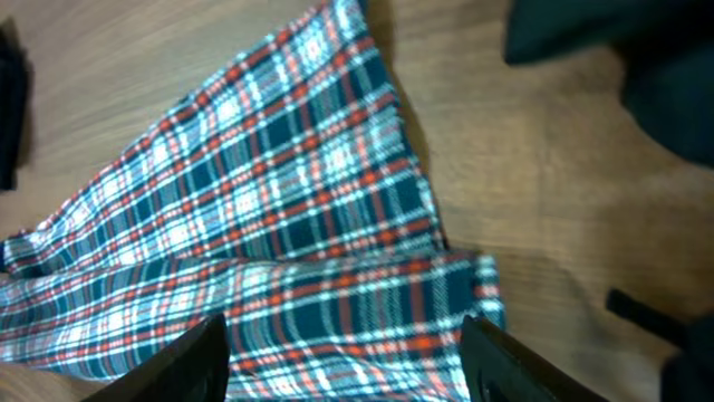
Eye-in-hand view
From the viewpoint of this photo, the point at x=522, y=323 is 7 inches away.
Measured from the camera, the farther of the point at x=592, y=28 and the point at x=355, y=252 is the point at x=355, y=252.
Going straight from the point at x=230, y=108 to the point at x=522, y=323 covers 10 inches.
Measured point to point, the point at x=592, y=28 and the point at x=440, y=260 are 4 inches apart.
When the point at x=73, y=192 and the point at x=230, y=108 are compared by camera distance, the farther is the point at x=73, y=192.
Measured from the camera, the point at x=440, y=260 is 7 inches away.
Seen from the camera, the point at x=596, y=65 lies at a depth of 6 inches.
